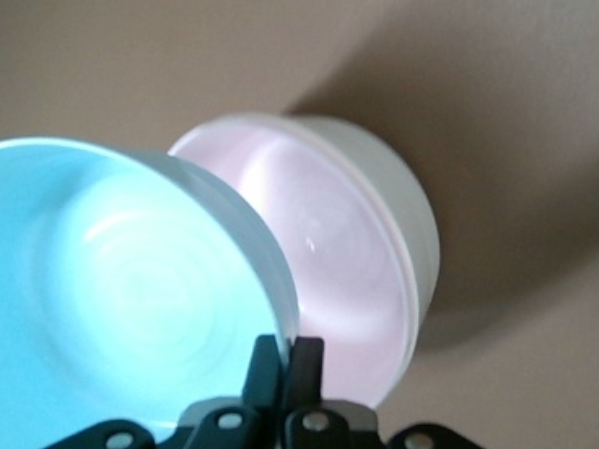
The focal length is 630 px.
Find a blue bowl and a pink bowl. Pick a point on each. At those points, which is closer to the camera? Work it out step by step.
Blue bowl: at (54, 308), depth ≈ 19.9 cm
Pink bowl: at (331, 241), depth ≈ 25.4 cm
Compare the depths: 19.9 < 25.4
Closer: blue bowl
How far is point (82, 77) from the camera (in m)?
0.35
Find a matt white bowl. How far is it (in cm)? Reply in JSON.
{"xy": [402, 200], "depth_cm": 22.1}
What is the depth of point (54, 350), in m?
0.20
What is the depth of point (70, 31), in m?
0.34
